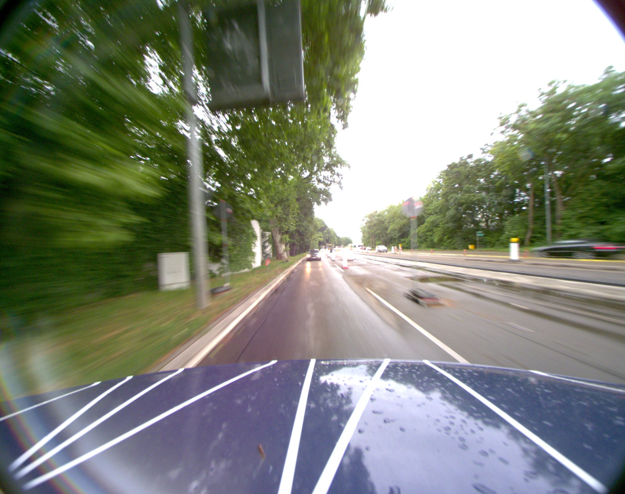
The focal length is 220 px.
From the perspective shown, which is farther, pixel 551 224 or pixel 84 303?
pixel 551 224

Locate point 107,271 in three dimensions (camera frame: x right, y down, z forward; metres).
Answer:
(-6.19, 0.65, 6.59)

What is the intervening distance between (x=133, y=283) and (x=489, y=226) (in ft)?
147

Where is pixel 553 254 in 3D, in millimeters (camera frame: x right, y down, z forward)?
(17851, 341, 16363)

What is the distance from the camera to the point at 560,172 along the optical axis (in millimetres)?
23056

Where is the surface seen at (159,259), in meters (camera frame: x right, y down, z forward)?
(-5.29, 0.34, 7.50)

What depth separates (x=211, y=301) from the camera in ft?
20.2

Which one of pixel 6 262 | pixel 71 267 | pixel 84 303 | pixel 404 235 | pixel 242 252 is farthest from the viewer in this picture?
pixel 404 235

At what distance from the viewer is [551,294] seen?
6573mm

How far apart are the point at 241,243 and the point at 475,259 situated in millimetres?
18813

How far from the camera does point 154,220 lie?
782 cm

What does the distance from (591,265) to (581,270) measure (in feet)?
8.94

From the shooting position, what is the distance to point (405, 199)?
73.2m

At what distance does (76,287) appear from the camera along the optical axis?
5.59 meters

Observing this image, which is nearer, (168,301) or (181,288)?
(168,301)

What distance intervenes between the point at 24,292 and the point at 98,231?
1804 millimetres

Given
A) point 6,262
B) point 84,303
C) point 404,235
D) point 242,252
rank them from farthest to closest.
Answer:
point 404,235
point 242,252
point 84,303
point 6,262

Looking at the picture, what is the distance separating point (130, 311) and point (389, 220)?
76.1m

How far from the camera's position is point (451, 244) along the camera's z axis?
134 feet

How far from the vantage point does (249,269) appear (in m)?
15.2

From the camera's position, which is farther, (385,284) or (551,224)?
(551,224)

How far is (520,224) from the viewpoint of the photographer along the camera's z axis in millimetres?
27123

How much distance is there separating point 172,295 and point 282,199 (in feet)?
63.9
